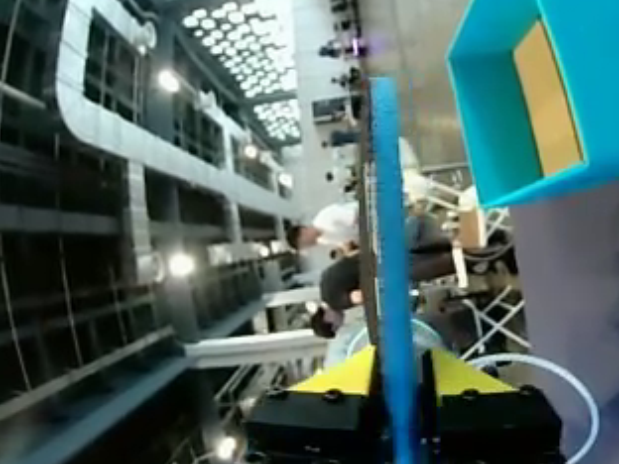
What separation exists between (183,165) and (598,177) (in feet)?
23.365

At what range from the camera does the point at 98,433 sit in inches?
167.50

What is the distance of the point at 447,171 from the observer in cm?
328.5

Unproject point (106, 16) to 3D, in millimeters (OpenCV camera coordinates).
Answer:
(-3054, -2852, 4851)

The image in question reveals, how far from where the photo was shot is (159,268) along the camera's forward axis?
6.742 m

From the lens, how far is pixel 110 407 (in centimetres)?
465.2

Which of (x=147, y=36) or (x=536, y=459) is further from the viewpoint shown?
(x=147, y=36)

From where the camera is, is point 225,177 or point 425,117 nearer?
point 425,117

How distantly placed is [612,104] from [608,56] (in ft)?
0.182

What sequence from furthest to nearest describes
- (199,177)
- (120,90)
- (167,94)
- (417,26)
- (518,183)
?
(199,177), (167,94), (120,90), (417,26), (518,183)

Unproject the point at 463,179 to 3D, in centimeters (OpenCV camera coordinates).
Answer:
(122.5, -41.8, 316.9)

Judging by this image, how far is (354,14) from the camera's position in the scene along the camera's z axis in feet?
23.010

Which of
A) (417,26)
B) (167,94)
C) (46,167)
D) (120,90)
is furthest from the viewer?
(167,94)

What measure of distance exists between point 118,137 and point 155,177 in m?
1.324

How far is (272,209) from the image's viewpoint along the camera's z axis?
26.582 ft

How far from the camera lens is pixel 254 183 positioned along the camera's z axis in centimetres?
800.8

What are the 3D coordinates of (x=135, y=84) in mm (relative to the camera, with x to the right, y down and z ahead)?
(-3039, -2352, 6332)

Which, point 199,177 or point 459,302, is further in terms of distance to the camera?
point 199,177

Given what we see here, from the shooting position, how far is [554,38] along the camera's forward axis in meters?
0.321

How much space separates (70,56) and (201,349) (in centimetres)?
479.6

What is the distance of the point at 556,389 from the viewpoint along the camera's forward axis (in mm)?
738

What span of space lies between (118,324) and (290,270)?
3.656 m

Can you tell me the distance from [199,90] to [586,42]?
8.016 m
